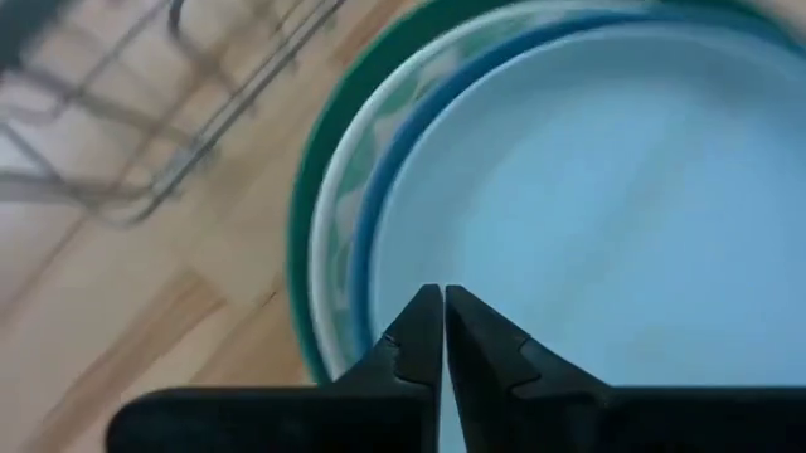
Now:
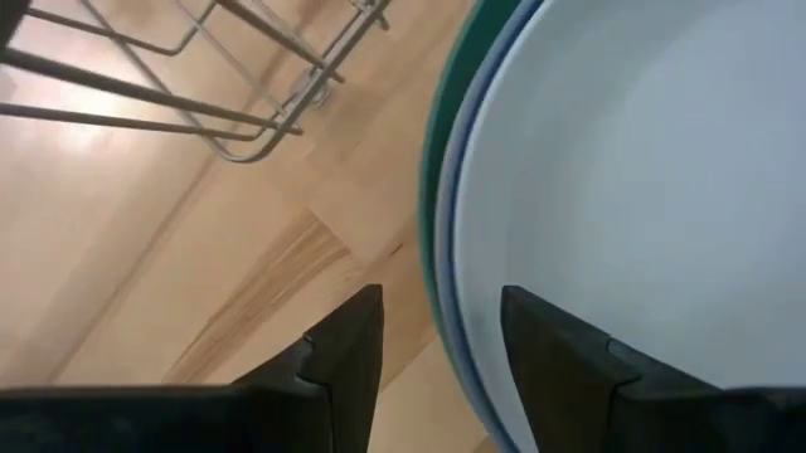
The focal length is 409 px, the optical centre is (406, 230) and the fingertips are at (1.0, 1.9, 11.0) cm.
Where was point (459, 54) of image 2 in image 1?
[320, 127]
